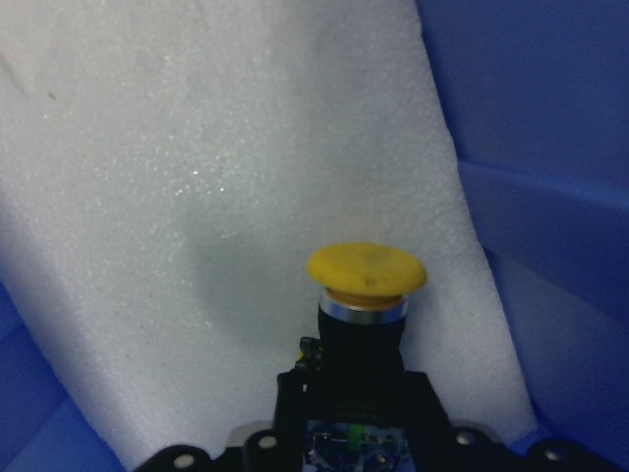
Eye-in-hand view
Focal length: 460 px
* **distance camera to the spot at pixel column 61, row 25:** 14.7 centimetres
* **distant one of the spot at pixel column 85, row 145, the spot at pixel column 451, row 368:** the spot at pixel column 451, row 368
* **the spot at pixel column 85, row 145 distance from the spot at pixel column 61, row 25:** 3.8 centimetres
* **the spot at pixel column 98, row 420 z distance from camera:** 17.7 centimetres
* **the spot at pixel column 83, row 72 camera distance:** 15.0 centimetres
